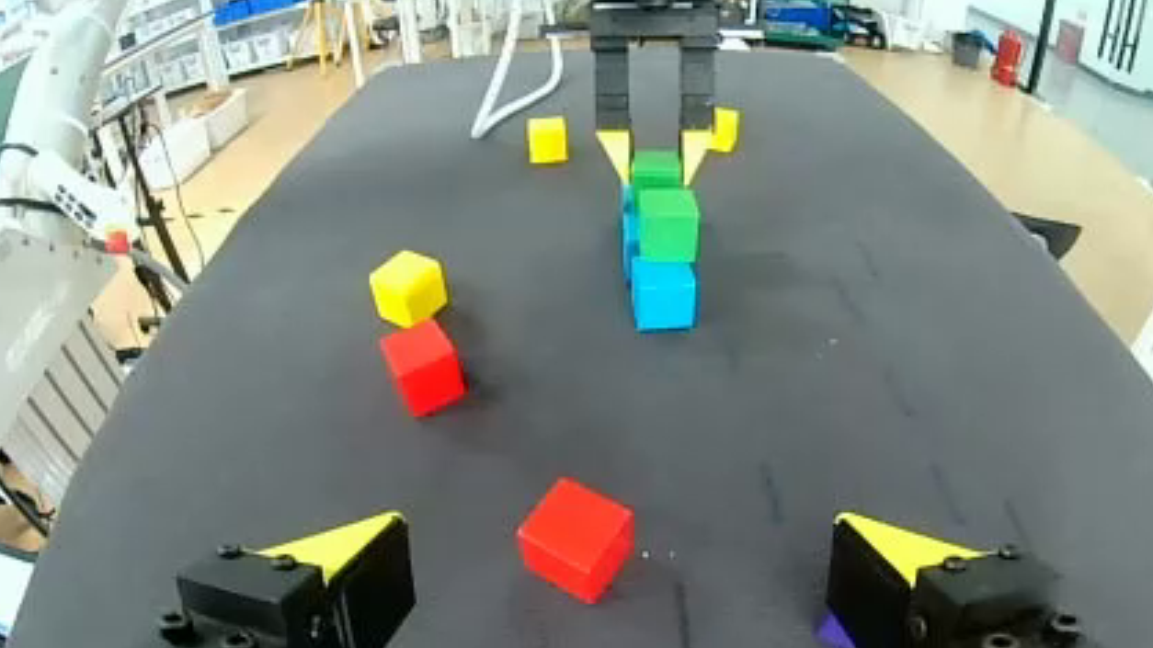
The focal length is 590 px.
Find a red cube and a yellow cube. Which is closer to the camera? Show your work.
Red cube: at (423, 365), depth ≈ 25.2 cm
Yellow cube: at (412, 282), depth ≈ 29.9 cm
Depths: 25.2 < 29.9
Closer: red cube
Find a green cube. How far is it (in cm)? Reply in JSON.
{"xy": [668, 216], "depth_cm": 29.5}
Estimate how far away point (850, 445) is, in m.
0.258
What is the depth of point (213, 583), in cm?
5.7
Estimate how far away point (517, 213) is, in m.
0.411
